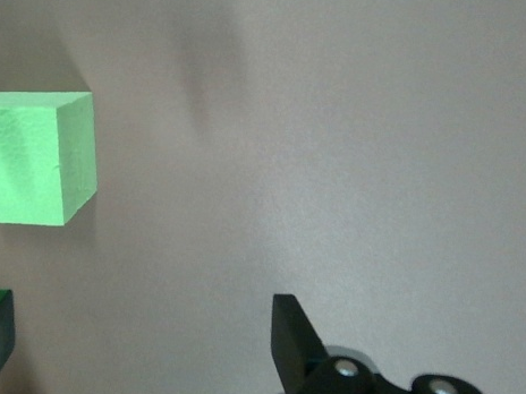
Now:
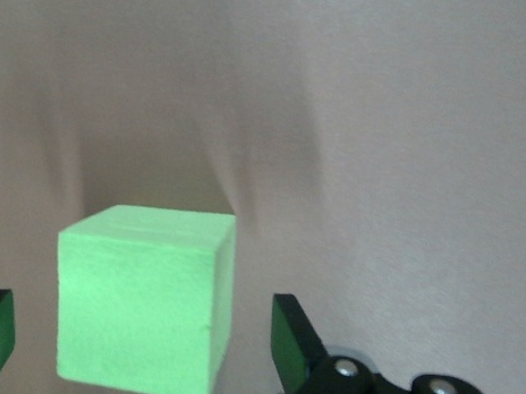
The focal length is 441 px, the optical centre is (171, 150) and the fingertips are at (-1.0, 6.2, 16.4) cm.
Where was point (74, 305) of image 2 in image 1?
out of view
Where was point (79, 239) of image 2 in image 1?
out of view
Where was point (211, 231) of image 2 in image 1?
[62, 99]
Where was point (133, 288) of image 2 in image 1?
out of view
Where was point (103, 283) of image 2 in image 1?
out of view
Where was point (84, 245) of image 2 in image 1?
out of view
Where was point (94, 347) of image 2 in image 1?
out of view
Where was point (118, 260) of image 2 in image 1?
out of view
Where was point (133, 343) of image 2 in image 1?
[4, 186]
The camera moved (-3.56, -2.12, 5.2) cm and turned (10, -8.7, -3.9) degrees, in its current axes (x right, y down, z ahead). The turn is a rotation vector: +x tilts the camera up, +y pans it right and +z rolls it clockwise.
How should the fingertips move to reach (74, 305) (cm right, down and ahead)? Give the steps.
Same point in image 1: out of view, so can't triangulate
Depth by eye ≈ 16.6 cm
Right of the camera = (x - centre x) × depth / focal length = (74 - 171) × 16.6 / 441 = -3.7 cm
Down from the camera = (y - centre y) × depth / focal length = (305 - 150) × 16.6 / 441 = 5.8 cm
From the fingertips = (right, down, depth) - fingertips = (-3.7, 5.8, 16.6) - (-1.0, 6.2, 16.4) = (-2.7, -0.4, 0.2) cm
Is that point where the fingertips would close? maybe
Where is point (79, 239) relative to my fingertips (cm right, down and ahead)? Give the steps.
Same point in image 1: out of view, so can't triangulate
Depth by eye ≈ 16.4 cm
Right of the camera = (x - centre x) × depth / focal length = (79 - 171) × 16.4 / 441 = -3.4 cm
Down from the camera = (y - centre y) × depth / focal length = (239 - 150) × 16.4 / 441 = 3.3 cm
From the fingertips = (right, down, depth) - fingertips = (-3.4, 3.3, 16.4) - (-1.0, 6.2, 16.4) = (-2.4, -2.9, 0.0) cm
Is that point where the fingertips would close? no
